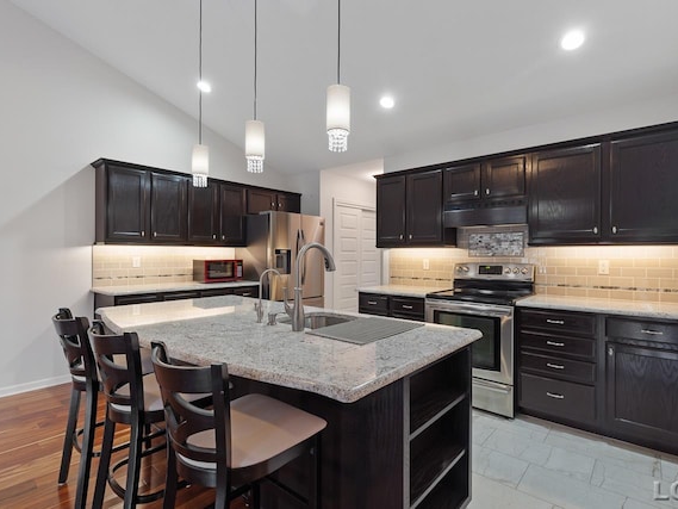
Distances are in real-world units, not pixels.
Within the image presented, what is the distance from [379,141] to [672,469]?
12.7 ft

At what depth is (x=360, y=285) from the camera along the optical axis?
6.36 metres

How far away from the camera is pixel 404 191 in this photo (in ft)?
13.4

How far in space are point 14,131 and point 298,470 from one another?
4213mm

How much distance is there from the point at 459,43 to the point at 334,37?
1.04m

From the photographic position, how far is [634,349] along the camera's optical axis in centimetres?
240

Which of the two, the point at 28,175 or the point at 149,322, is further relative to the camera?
the point at 28,175

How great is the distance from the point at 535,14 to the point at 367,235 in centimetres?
435

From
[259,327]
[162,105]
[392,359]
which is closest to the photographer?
[392,359]

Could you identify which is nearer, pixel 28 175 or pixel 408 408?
pixel 408 408

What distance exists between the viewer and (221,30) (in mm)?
3389

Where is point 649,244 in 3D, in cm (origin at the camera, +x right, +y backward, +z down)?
(229, -259, -7)

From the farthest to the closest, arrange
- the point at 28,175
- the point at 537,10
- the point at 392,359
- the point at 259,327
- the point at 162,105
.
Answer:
the point at 162,105, the point at 28,175, the point at 537,10, the point at 259,327, the point at 392,359

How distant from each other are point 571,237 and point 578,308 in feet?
2.15

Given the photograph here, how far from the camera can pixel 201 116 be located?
16.1 feet

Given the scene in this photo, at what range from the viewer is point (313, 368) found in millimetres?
1238

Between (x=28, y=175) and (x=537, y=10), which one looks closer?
(x=537, y=10)

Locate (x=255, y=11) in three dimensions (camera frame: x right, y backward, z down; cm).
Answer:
(-69, -309, -202)

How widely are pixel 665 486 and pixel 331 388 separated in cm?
227

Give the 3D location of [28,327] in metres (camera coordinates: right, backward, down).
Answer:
(-3.06, -3.78, 0.72)

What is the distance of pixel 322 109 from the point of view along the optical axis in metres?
4.11

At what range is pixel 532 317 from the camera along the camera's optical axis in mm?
2829

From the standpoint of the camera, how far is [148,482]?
2133mm
